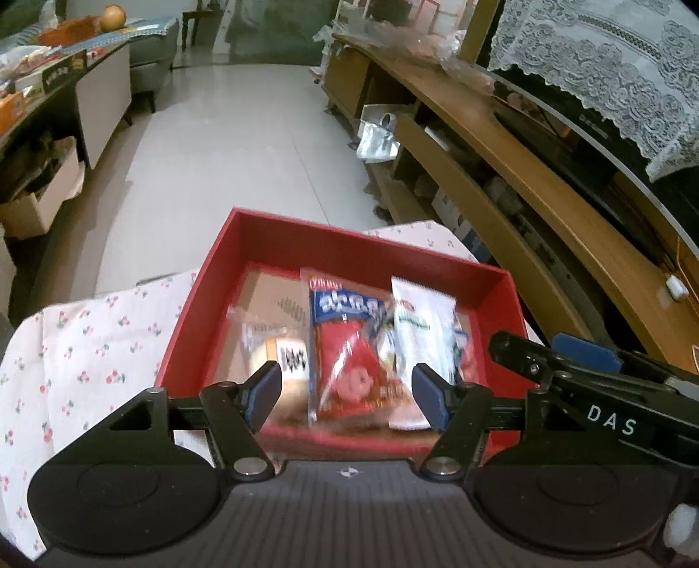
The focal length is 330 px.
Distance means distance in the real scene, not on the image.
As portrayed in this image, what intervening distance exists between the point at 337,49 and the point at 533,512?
1536 millimetres

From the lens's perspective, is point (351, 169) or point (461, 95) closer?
point (461, 95)

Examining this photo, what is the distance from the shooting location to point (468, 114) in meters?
0.541

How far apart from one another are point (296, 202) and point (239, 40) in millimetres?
2063

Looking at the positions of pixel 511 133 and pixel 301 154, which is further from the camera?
pixel 301 154

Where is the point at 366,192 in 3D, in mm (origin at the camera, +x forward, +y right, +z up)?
(991, 43, 328)

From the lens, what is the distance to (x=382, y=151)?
0.842m

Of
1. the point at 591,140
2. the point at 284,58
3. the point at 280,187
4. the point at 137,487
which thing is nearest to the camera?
the point at 137,487

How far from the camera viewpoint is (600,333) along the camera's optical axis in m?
0.347

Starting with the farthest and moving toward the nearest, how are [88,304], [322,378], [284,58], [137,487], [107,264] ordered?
1. [284,58]
2. [107,264]
3. [88,304]
4. [322,378]
5. [137,487]

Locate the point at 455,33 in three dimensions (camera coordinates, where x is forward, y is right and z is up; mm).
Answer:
(681, 301, 770)

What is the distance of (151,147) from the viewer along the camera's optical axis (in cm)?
94.1

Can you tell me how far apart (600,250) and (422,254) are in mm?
257

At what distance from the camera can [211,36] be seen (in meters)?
2.072

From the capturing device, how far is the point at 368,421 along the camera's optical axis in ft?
0.712

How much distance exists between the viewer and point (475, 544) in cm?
3.8

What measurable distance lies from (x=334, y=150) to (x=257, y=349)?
1076 mm

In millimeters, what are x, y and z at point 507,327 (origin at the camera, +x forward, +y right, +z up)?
(301, 157, -31)

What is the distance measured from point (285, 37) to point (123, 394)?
2.654 m

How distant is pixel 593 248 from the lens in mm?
325

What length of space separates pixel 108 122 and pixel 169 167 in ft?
0.985

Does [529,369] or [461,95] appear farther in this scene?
[461,95]

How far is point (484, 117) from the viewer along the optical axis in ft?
1.860
